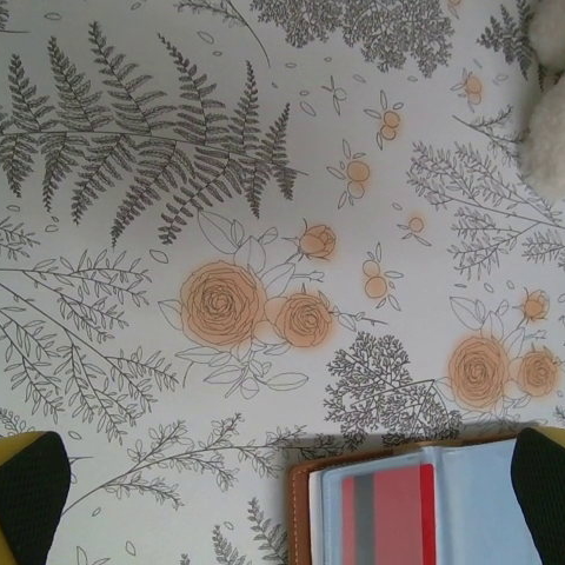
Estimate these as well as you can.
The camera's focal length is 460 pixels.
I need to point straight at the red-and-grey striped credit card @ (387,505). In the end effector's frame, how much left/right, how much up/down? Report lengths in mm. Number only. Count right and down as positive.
[+49, +117]
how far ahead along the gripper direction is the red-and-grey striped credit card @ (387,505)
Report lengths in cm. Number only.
7.9
